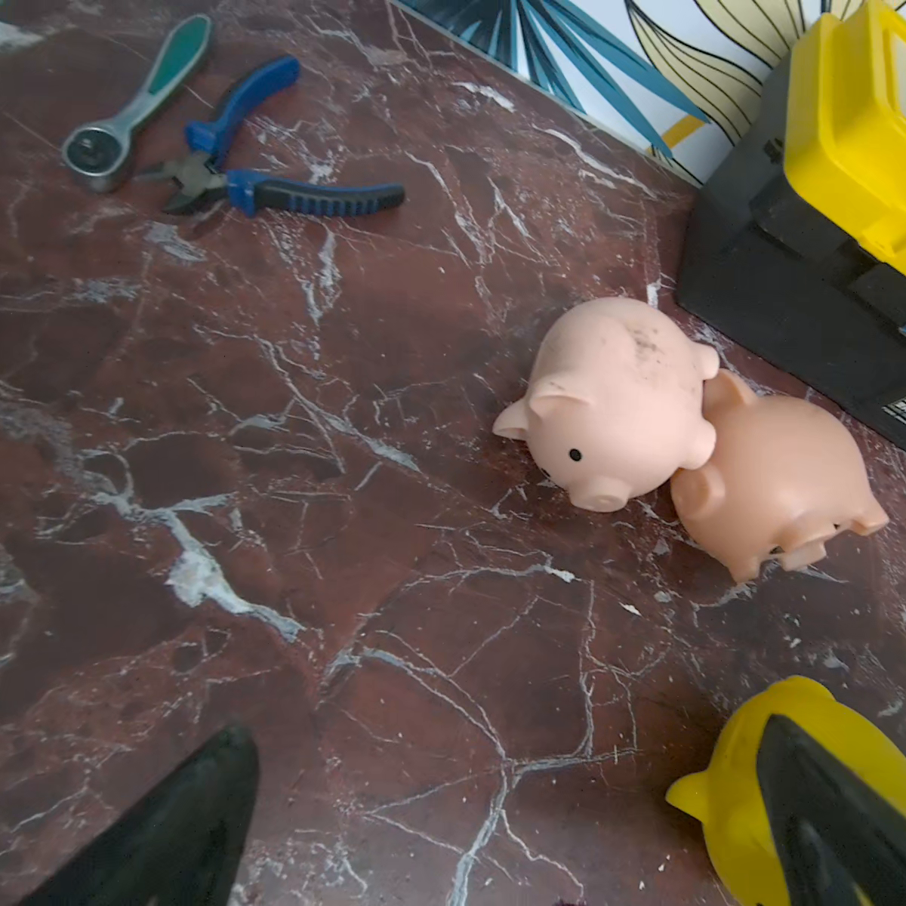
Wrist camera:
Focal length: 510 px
Operator: Were the photo printed and hung upside down on a wall, which of the pig @ column 610, row 423 or the yellow piggy bank @ column 716, row 794 would be seen nearer the ceiling?
Robot: the yellow piggy bank
Operator: Taking min over x of the image's centre point and the pig @ column 610, row 423, which would be picked, the centre or the object?
Robot: the centre
